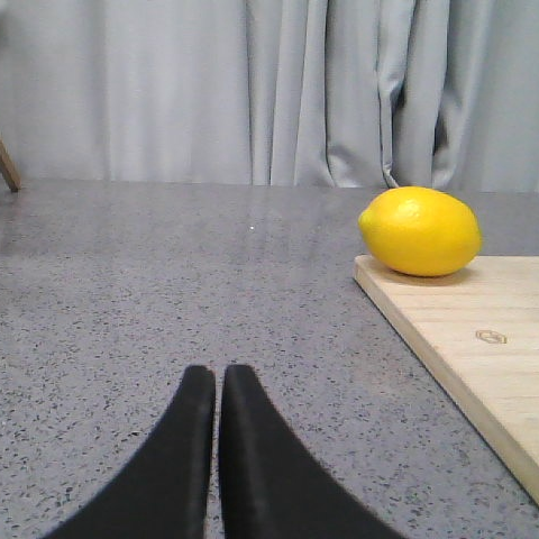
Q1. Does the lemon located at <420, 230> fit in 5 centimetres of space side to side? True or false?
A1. False.

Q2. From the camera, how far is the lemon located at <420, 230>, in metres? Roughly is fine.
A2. 0.38 metres.

